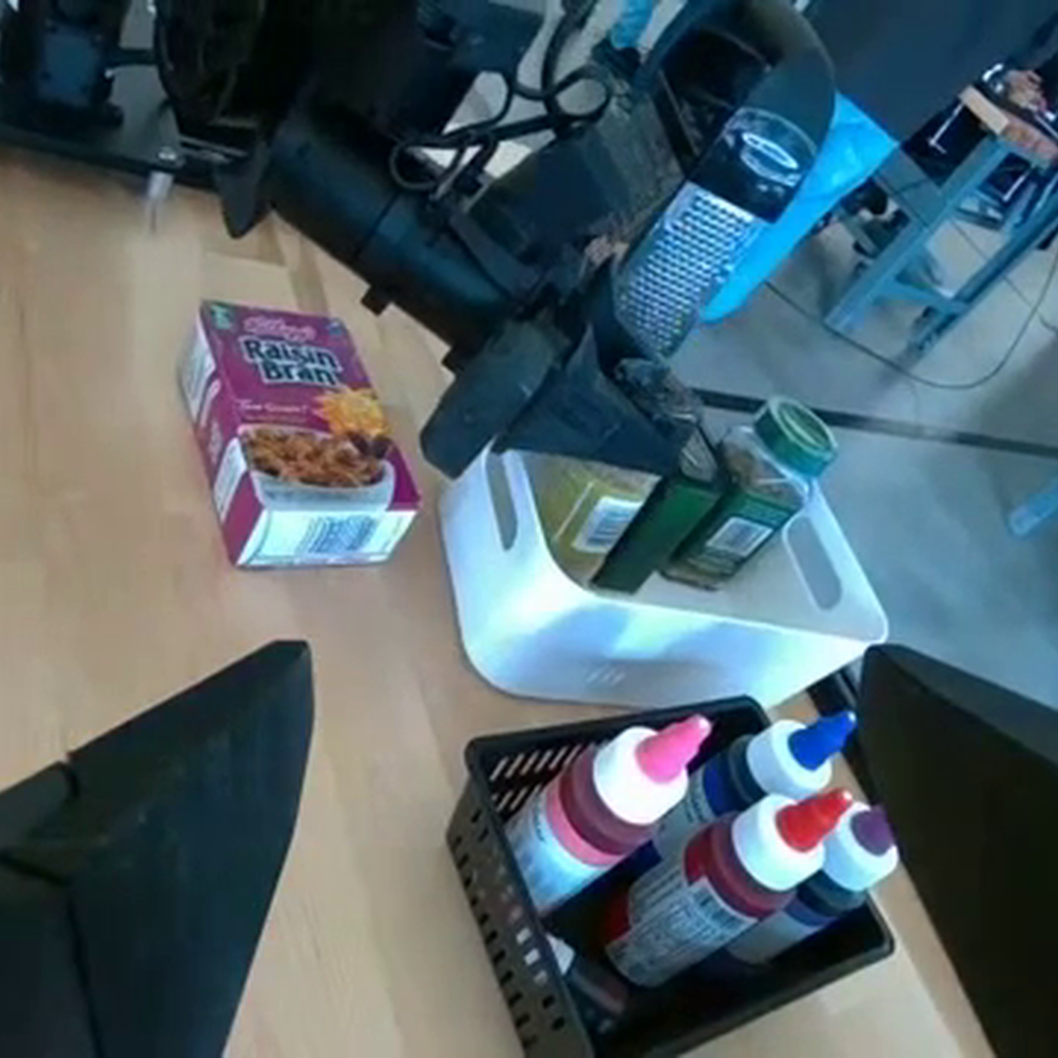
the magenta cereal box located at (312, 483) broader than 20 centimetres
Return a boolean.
false

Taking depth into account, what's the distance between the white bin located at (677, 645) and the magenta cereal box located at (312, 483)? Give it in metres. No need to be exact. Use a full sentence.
The distance of the white bin located at (677, 645) from the magenta cereal box located at (312, 483) is about 0.17 metres.

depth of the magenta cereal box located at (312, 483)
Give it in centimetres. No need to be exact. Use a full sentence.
Along the camera's viewing axis, the magenta cereal box located at (312, 483) is 39 centimetres out.

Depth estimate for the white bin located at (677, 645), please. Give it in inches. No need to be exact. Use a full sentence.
The white bin located at (677, 645) is at a depth of 16 inches.

